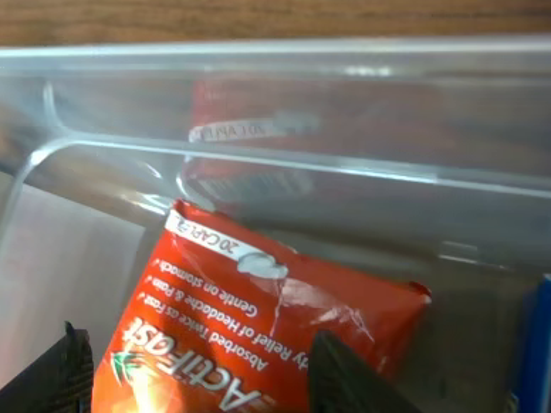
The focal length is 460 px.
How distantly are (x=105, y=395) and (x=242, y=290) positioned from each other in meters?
0.04

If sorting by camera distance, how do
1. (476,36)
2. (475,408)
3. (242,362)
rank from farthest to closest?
(476,36) > (475,408) > (242,362)

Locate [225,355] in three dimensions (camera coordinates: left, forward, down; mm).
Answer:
(12, 108, 35)

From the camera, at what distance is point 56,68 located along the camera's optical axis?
0.07 metres

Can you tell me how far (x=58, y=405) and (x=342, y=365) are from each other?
4.7 cm

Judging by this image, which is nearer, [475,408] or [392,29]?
[475,408]

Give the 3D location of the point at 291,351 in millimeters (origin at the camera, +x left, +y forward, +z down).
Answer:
(-3, 106, 33)

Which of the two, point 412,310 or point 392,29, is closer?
point 412,310

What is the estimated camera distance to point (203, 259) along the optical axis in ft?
0.38

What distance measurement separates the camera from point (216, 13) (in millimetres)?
185

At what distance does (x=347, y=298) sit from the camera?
10.9 cm

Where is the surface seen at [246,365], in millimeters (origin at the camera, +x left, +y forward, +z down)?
(7, 106, 36)

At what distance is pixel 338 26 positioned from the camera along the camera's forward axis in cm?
16.7

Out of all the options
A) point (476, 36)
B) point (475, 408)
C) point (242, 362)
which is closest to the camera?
point (242, 362)

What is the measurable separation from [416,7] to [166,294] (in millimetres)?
123

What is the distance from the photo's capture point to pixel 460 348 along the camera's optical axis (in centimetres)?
13.1

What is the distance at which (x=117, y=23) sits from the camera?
20.2cm

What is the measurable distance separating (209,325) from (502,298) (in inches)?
3.04

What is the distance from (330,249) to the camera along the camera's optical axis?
146mm

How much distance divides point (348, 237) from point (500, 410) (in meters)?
0.06

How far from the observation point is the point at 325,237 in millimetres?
143

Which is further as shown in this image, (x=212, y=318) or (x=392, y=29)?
(x=392, y=29)

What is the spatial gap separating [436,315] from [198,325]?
0.07 meters
